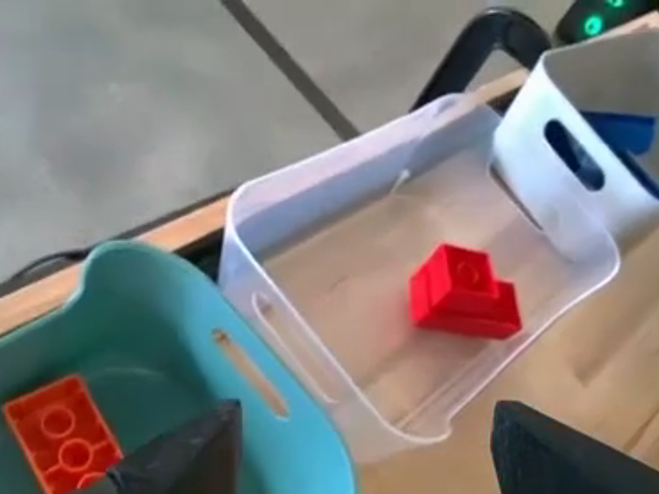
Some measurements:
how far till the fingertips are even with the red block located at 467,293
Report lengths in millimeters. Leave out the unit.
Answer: 208
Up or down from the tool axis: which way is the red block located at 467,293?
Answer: down
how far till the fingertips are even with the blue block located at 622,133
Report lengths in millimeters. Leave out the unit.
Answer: 386
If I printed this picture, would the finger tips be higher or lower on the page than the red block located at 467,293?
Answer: lower
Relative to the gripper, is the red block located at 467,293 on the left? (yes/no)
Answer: no
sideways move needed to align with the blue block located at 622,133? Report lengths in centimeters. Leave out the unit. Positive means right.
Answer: 22.3
